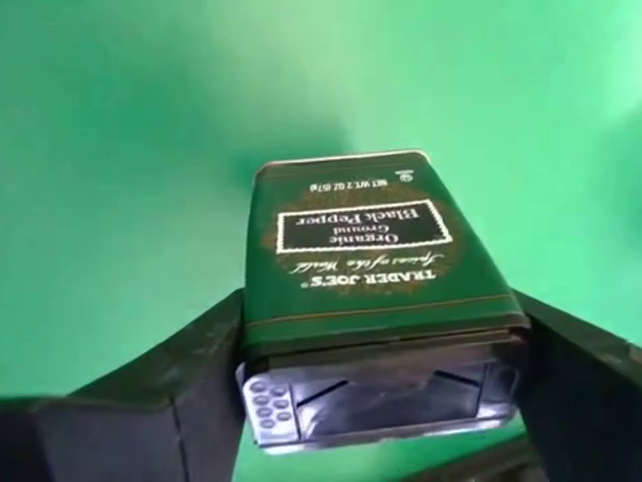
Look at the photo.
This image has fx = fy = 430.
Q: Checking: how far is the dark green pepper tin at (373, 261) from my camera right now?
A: Its depth is about 9.5 cm.
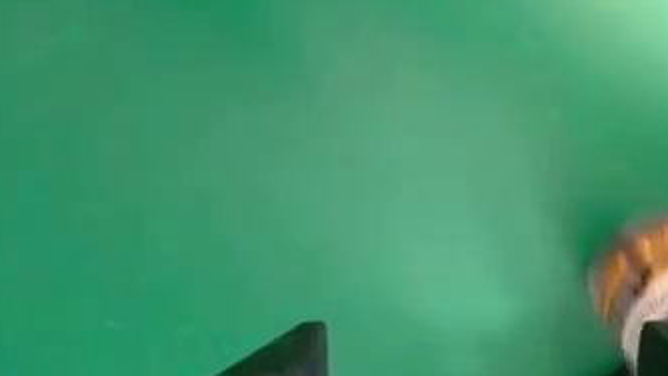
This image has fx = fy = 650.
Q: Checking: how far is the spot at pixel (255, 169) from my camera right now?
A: Its depth is about 16.7 cm.
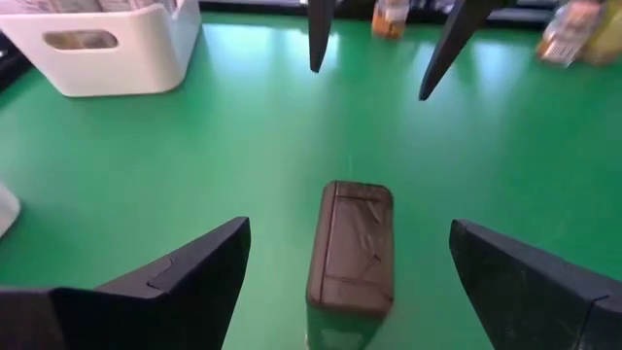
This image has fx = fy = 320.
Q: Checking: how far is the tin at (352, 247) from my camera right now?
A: Its depth is about 11.8 cm.
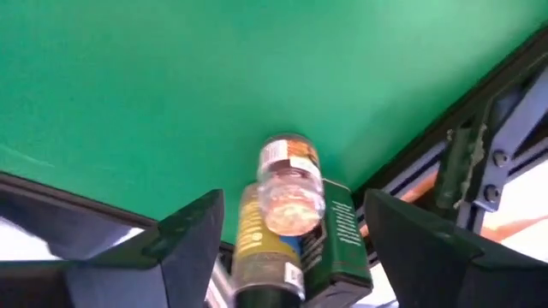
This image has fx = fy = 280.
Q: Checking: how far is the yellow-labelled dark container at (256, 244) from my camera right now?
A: Its depth is about 17.2 cm.
